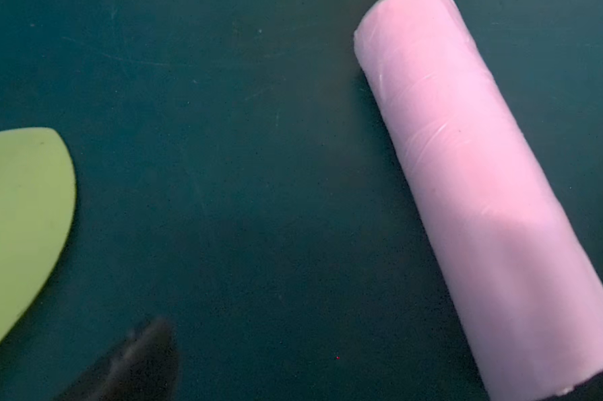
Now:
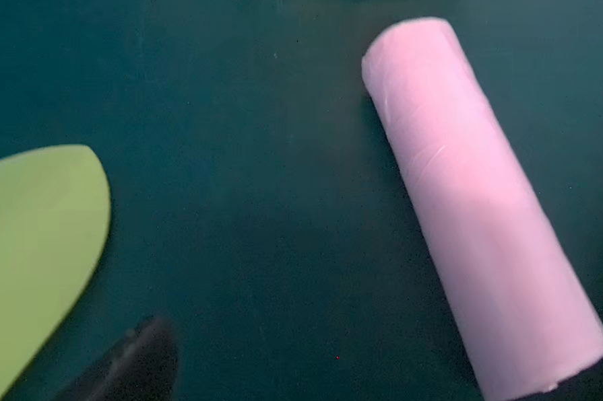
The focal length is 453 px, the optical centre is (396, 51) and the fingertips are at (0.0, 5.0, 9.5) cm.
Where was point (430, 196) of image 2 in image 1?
[430, 179]
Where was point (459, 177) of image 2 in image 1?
[461, 158]
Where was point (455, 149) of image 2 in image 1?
[457, 128]
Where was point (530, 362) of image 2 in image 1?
[543, 363]
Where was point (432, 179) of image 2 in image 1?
[431, 161]
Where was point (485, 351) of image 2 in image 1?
[492, 350]
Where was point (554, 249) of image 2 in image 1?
[567, 237]
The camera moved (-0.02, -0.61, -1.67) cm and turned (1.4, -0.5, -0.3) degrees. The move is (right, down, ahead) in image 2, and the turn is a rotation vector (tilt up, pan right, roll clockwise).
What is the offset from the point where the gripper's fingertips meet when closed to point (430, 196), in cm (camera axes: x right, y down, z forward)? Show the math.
In image 1: (430, 179)
Lens distortion: small
With the camera's turn undone = (430, 179) rotated by (-1.4, 0.5, 0.3) degrees = (434, 191)
Parallax in y = 191 - 196 = -5 px, too small to triangulate
Estimated depth ~ 16.1 cm
Right of the camera ~ 1.2 cm
Down from the camera ~ 4.8 cm
Offset = (right, down, depth) - fingertips = (1.2, 4.8, 16.1) - (0.0, 5.0, 9.5) = (1.2, -0.2, 6.6) cm
Is that point where the fingertips would close? no
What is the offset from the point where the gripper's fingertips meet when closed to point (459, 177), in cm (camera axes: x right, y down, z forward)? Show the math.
In image 1: (461, 158)
Lens distortion: small
With the camera's turn undone = (461, 158) rotated by (-1.4, 0.5, 0.3) degrees = (465, 170)
Parallax in y = 170 - 177 = -7 px, too small to triangulate
Estimated depth ~ 15.8 cm
Right of the camera ~ 2.2 cm
Down from the camera ~ 4.1 cm
Offset = (right, down, depth) - fingertips = (2.2, 4.1, 15.8) - (0.0, 5.0, 9.5) = (2.2, -0.9, 6.3) cm
Is that point where the fingertips would close? no
